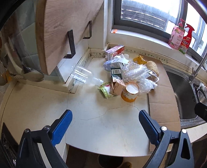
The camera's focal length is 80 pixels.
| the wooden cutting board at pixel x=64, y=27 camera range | 0.125 m |
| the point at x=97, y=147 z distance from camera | 0.187 m |
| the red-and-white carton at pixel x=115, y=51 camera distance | 0.396 m |
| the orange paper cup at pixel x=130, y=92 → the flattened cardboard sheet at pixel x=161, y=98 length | 0.161 m |
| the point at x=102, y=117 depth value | 0.245 m |
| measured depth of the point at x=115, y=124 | 0.231 m |
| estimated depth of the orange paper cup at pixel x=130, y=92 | 0.246 m |
